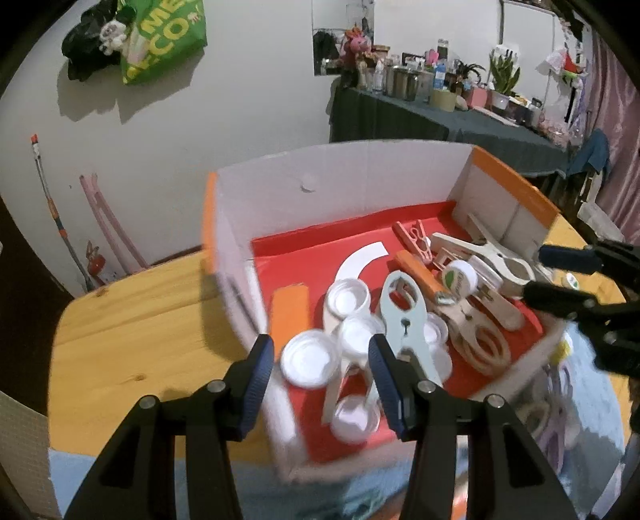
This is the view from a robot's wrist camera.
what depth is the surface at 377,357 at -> 10.3 cm
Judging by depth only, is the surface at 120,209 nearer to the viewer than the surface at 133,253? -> Yes
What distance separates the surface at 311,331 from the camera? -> 16.7 cm
